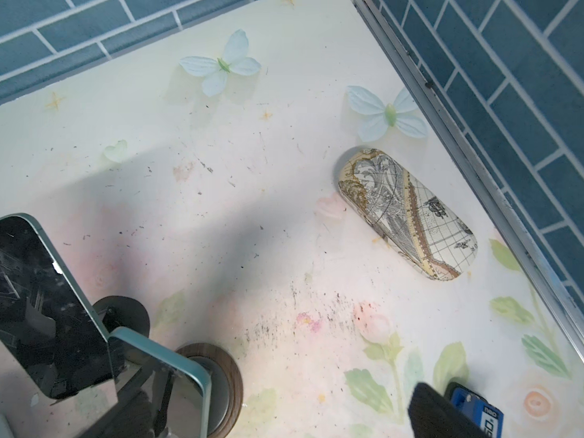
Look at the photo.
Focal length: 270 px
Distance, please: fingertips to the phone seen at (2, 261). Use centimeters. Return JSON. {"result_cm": 23.4}
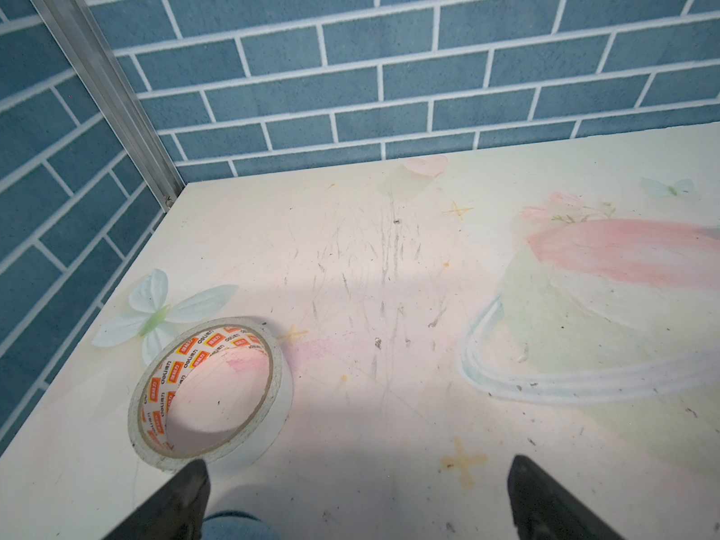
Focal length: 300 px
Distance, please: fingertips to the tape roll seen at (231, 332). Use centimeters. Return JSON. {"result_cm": 15.4}
